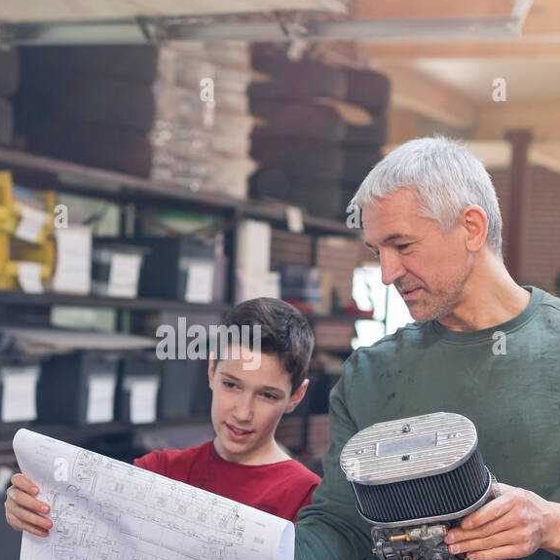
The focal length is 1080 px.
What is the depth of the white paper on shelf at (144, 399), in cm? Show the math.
Edges: (141, 375), (141, 424)
True span ≈ 21.5 cm
Span in pixels = 424 - 375 = 49 px
Distance = focal length · true span / span in pixels = 1080 · 21.5 / 49 = 473.9 cm
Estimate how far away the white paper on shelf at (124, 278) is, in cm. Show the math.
Edges: (124, 252), (124, 298)
True span ≈ 20.3 cm
Span in pixels = 298 - 252 = 46 px
Distance = focal length · true span / span in pixels = 1080 · 20.3 / 46 = 476.6 cm
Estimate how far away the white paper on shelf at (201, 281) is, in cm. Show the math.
Edges: (199, 259), (199, 304)
True span ≈ 21.0 cm
Span in pixels = 304 - 259 = 45 px
Distance = focal length · true span / span in pixels = 1080 · 21.0 / 45 = 504.0 cm
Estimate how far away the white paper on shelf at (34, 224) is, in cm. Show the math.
Edges: (36, 209), (28, 242)
True span ≈ 13.3 cm
Span in pixels = √((36 - 28)² + (242 - 209)²) = 34 px
Distance = focal length · true span / span in pixels = 1080 · 13.3 / 34 = 422.5 cm
